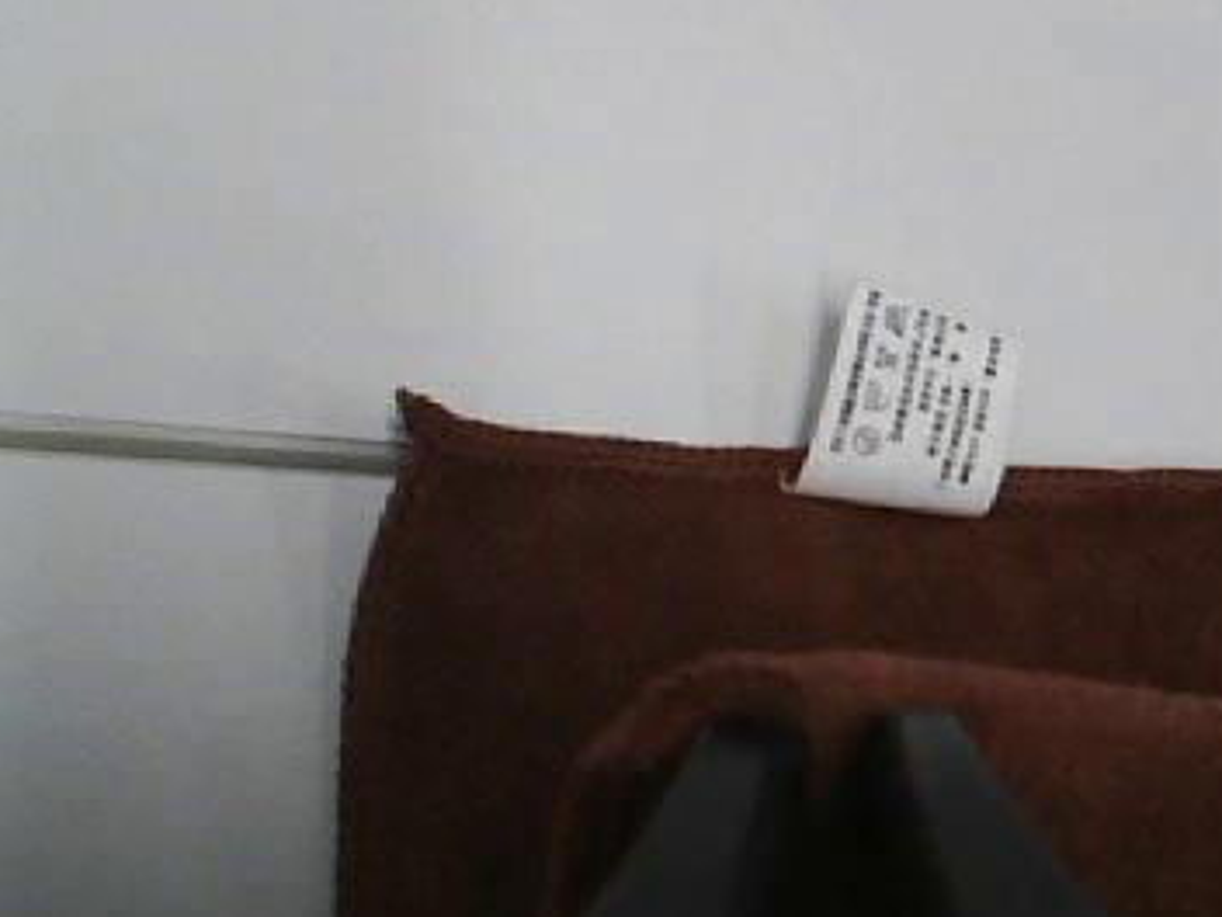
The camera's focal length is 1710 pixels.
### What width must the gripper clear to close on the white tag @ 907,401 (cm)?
About 2.6 centimetres

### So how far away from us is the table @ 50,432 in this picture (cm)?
About 18.6 centimetres

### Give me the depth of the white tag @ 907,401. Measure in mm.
About 225 millimetres

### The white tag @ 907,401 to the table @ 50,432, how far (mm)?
About 102 millimetres

